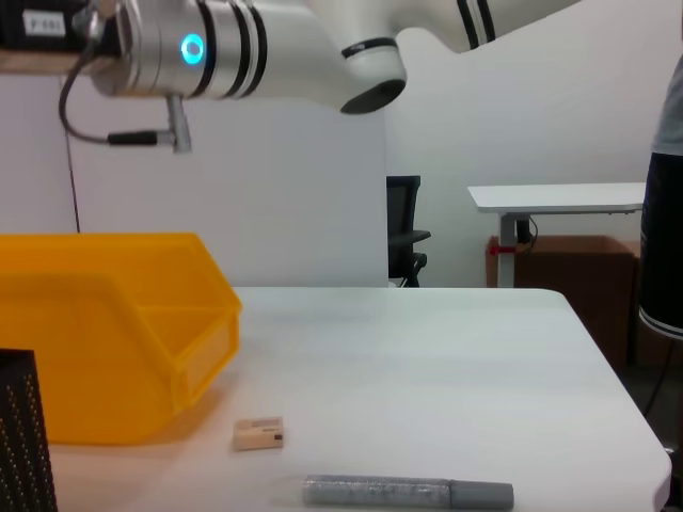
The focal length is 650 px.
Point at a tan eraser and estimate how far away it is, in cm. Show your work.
Pixel: (254, 434)
Edges: (233, 435), (283, 432)
Size in the image = √((283 - 233)² + (435 - 432)²) = 50 px
Physical size ≈ 3.2 cm
Depth = focal length · physical size / size in the image = 650 · 3.2 / 50 = 41.6 cm
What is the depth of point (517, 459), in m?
0.399
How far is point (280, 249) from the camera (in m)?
0.838
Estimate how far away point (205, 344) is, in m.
0.448
